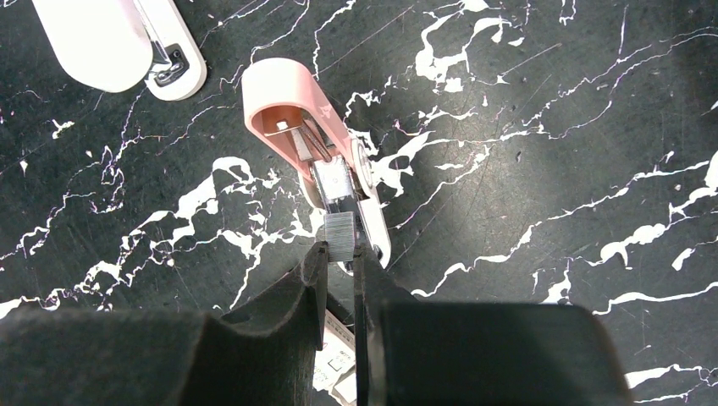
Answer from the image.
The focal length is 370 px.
closest to lens, the spot at pixel [645, 215] or the small open pink-lidded block located at [283, 101] = small open pink-lidded block located at [283, 101]
camera distance difference the spot at pixel [109, 194] vs the spot at pixel [701, 132] (metres) = 0.047
the spot at pixel [225, 277] z-depth (metres) = 0.200
the spot at pixel [433, 280] distance from lens (metres) = 0.183
